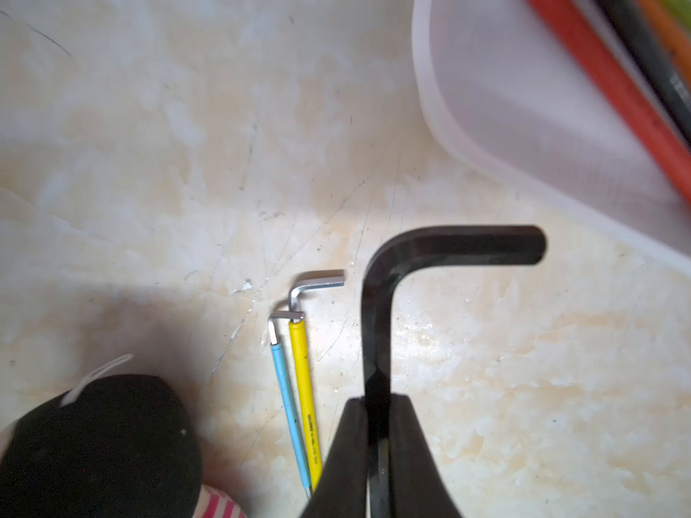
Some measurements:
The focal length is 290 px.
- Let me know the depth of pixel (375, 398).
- 8 centimeters or so.
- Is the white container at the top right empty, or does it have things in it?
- It has things in it.
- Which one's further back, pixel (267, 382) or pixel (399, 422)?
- Pixel (267, 382) is the more distant one.
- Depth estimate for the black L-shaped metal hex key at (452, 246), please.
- 7 centimeters from the camera.
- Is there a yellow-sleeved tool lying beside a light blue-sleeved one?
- Yes, the two lie side by side on the surface.
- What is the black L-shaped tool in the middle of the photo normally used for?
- It is used for turning screws or bolts that have a hexagonal socket.
